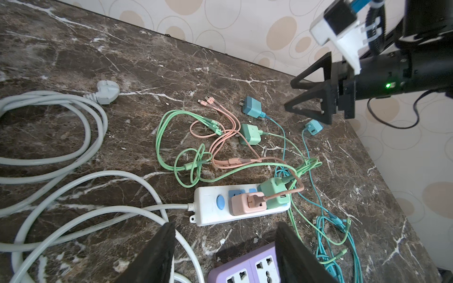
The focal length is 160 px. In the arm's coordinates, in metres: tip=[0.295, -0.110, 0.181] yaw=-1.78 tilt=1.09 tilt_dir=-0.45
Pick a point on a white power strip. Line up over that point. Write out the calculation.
White power strip: at (208, 215)
Spot straight below the gripper: (173, 244)
Offset right in the picture ≈ 0.041 m
Offset up in the picture ≈ 0.033 m
Picture right, in the arm's axes = (cos(yaw), sin(yaw)) = (cos(-1.78), sin(-1.78)) = (-0.208, -0.978)
Picture up, in the arm's axes = (-sin(yaw), cos(yaw)) = (0.978, -0.208)
Move = offset right × picture right + offset up × picture up = 0.041 × (-0.208, -0.978) + 0.033 × (0.978, -0.208) = (0.024, -0.047) m
New position = tip + move = (0.295, -0.110) + (0.024, -0.047) = (0.319, -0.157) m
Distance to move = √(0.024² + (-0.047)²) = 0.053 m
Already lined up (within 0.02 m)? 0.053 ≥ 0.02, so no
